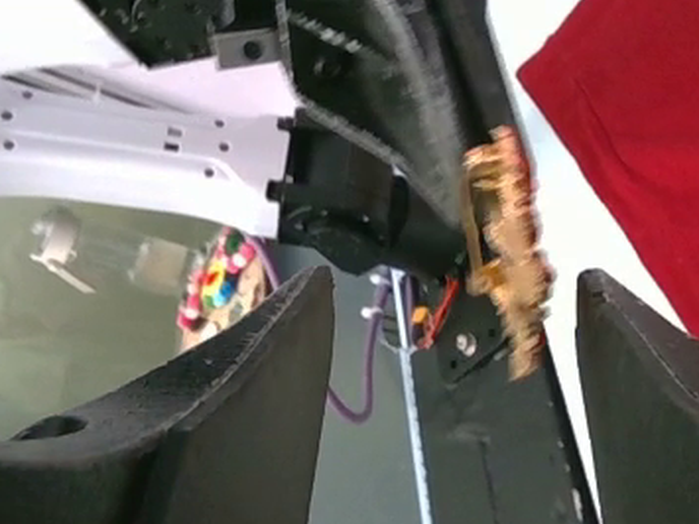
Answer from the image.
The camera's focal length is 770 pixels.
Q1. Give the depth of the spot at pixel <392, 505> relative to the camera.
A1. 55.0 centimeters

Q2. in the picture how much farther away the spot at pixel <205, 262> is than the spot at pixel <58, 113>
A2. 49.1 centimeters

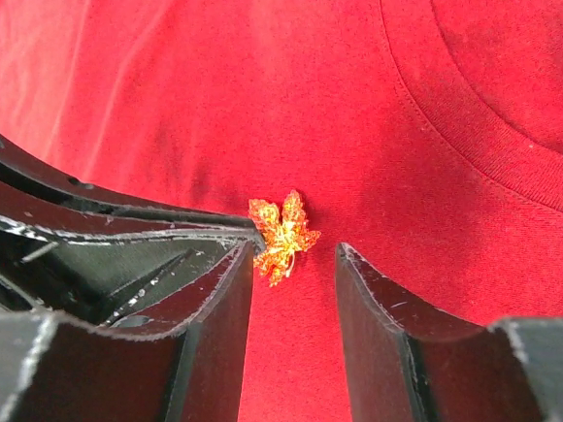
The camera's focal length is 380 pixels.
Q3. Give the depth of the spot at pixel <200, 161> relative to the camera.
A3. 22.3 centimeters

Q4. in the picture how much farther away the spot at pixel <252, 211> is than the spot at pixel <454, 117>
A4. 5.6 centimeters

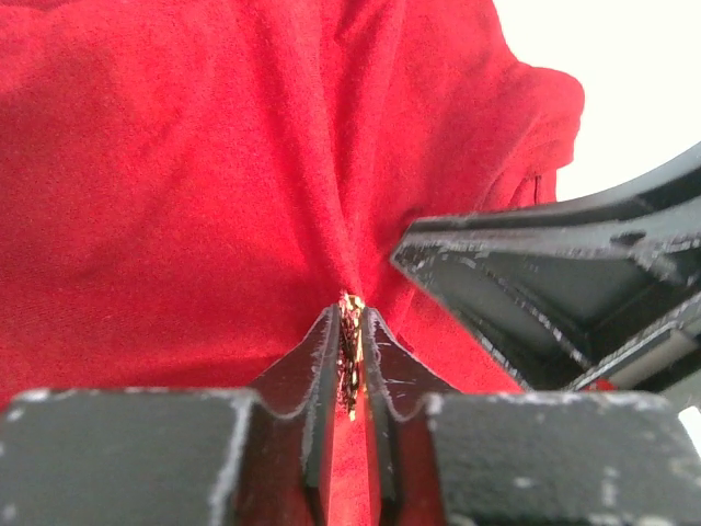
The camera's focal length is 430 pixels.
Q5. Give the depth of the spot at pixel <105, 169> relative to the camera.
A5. 11.4 centimeters

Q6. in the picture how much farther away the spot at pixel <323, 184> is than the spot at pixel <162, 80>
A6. 2.8 centimeters

